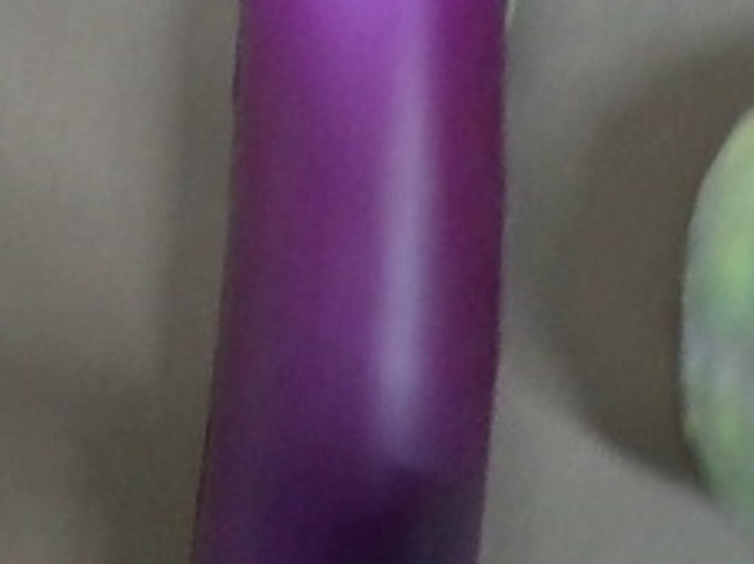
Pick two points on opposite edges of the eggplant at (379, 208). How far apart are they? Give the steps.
True size: about 3.4 cm
Endpoints: (232, 188), (502, 225)
Size in the image = sqrt((502 - 232)^2 + (225 - 188)^2) = 273 px
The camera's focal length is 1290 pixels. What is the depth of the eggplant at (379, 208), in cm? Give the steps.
Depth = focal length * true size / size in the image = 1290 * 3.4 / 273 = 16.1 cm
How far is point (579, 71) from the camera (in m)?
0.193
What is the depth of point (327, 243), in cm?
15.0
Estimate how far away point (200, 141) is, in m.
0.191
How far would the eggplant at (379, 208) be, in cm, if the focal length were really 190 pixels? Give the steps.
Depth = focal length * true size / size in the image = 190 * 3.4 / 273 = 2.4 cm
